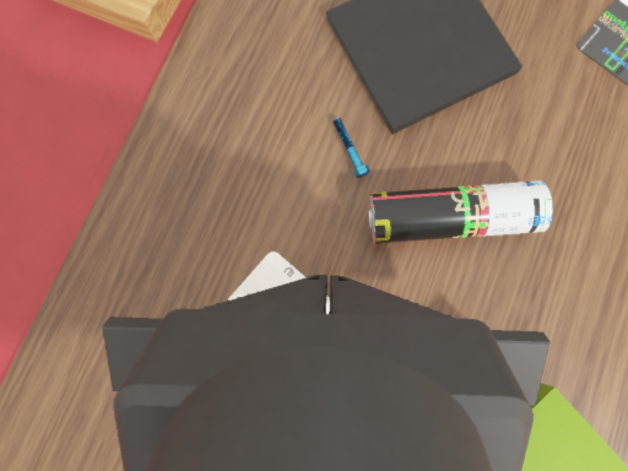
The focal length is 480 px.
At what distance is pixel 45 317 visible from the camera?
208mm

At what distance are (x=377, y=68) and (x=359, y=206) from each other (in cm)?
6.4

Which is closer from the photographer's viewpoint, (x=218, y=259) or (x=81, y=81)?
(x=218, y=259)

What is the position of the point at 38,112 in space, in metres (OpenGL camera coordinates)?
(-0.129, 0.058, -0.229)

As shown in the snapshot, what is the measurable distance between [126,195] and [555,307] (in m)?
0.191

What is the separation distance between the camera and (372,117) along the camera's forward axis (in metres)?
0.216

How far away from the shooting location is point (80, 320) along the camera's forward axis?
20.7 centimetres

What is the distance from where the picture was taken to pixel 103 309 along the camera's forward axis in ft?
0.679

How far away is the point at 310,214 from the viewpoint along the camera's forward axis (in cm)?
20.9

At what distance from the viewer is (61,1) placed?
0.771 feet

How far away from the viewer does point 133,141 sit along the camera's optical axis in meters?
0.220

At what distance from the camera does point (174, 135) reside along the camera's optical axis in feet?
0.720

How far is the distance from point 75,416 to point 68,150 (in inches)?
4.59

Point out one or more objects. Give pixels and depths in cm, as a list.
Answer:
- tile [422, 43]: 21.4 cm
- battery [459, 211]: 18.4 cm
- bolt [351, 150]: 20.8 cm
- block [573, 470]: 14.6 cm

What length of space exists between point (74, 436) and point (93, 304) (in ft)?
0.172

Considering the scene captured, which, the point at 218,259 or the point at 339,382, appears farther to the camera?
the point at 218,259

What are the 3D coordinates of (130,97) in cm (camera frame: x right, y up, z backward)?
(-8.6, 6.5, -22.8)
